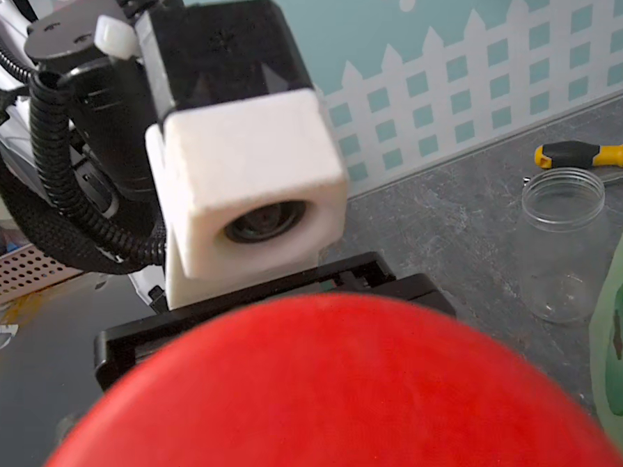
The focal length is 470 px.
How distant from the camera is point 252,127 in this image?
2.92 inches

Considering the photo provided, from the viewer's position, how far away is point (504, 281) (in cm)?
50.9

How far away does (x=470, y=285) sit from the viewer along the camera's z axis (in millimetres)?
521

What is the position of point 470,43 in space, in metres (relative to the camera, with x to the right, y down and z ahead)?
(0.230, -0.250, 0.685)

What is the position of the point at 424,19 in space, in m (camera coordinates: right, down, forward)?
(0.156, -0.270, 0.661)

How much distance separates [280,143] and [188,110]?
15 millimetres

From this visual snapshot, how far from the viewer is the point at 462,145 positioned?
30.59 inches

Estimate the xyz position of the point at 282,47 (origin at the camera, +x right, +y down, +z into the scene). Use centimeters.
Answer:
(-0.5, -2.8, 7.9)

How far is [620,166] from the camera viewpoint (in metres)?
0.56

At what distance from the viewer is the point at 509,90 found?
72.9 cm

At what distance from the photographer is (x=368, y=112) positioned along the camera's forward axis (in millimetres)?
726

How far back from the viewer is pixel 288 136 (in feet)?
0.25

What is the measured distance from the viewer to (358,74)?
2.278 ft
